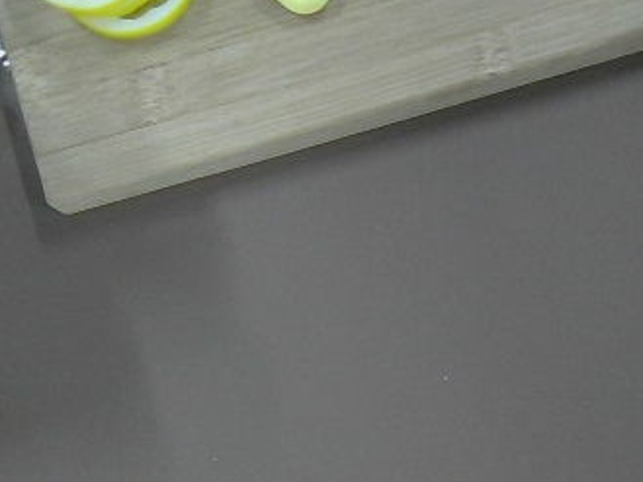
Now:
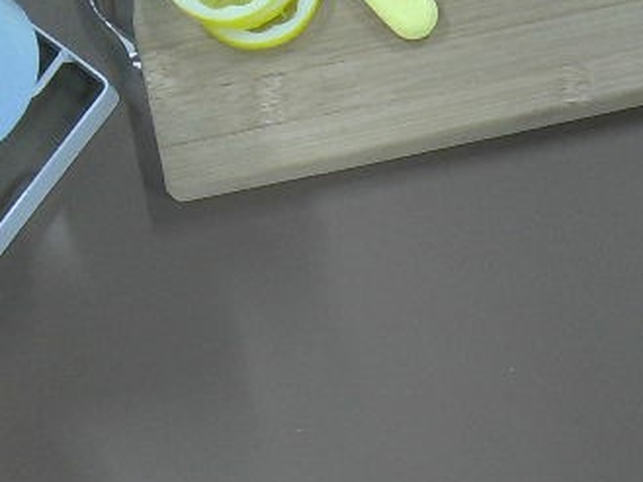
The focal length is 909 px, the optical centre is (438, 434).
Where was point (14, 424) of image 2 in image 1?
out of view
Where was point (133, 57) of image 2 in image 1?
[1, 56]
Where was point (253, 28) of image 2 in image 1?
[126, 14]
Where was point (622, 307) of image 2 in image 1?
[562, 300]
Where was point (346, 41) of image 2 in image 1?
[233, 21]
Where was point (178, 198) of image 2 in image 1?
[62, 210]
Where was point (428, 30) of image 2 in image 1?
[324, 2]
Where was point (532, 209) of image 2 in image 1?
[456, 196]
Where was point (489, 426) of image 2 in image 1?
[422, 441]
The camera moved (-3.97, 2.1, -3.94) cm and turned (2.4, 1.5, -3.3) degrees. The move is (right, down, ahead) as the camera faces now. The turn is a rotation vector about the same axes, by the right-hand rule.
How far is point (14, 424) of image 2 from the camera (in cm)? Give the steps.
In image 1: out of view, so can't triangulate
Depth ≈ 40.5 cm
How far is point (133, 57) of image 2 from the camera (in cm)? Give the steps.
In image 1: (1, 56)
Lens distortion: small
Corrected for the turn = (1, 56) rotated by (-2.4, -1.5, 3.3) degrees = (1, 71)
Disparity in x = 1 − 133 = -132 px
Pixels from centre = 1 − 438 = -437 px
Depth = (focal length × move right − pixels from centre × move ahead) ÷ disparity = (909 × (-3.97) − (-437) × (-3.94)) ÷ (-132) = (-3608.73 − 1721.78) ÷ (-132) = -5330.51 ÷ (-132) = 40.4 cm
